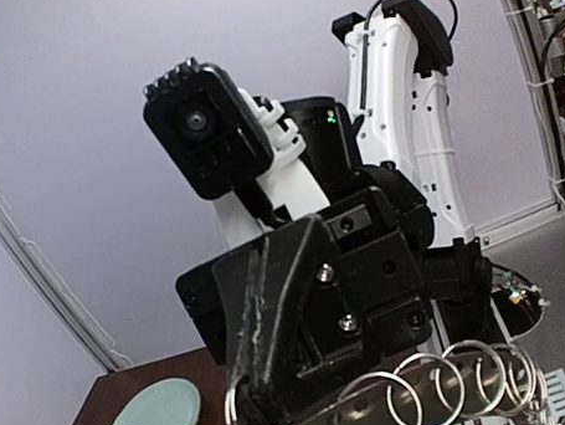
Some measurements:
Along the camera's viewing axis, the surface at 6,259 is 75.3 centimetres out.
The camera sees the surface at 27,70 at a depth of 62.6 centimetres.
The distance of the surface at 73,359 from the surface at 153,113 is about 86.6 centimetres.
The surface at 47,193 appears at a camera distance of 73.2 centimetres.
The distance from the camera to the surface at 329,157 is 24.4 centimetres.
From the viewpoint of this photo, the surface at 154,383 is 73.5 centimetres away.
Of the surface at 153,113 and the surface at 73,359, nearest the camera position is the surface at 153,113.
